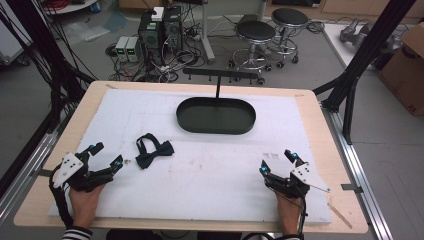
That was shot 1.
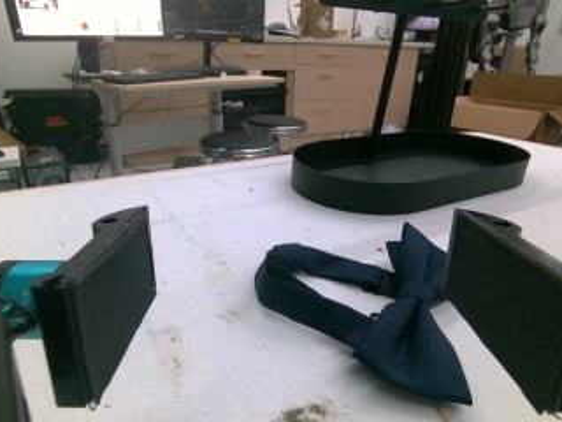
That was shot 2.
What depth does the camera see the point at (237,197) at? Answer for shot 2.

1.2 feet

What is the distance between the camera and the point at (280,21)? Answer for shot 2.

9.3 feet

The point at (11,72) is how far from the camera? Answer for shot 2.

8.4 feet

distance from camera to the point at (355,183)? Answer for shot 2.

1.1 feet

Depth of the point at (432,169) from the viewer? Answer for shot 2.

1.6 feet

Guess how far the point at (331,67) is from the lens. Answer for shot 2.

9.5 feet

